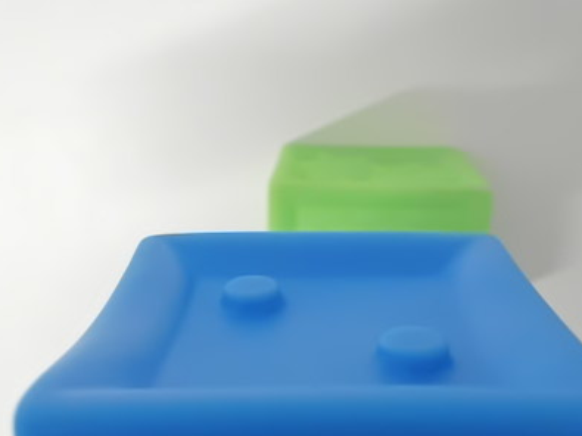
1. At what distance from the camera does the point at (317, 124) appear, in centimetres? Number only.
22.2
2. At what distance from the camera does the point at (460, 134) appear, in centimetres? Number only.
22.0
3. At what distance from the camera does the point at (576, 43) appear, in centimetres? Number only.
21.2
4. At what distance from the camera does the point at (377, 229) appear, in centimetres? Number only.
17.4
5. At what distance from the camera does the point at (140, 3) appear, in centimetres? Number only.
21.6
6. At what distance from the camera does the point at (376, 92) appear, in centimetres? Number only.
21.8
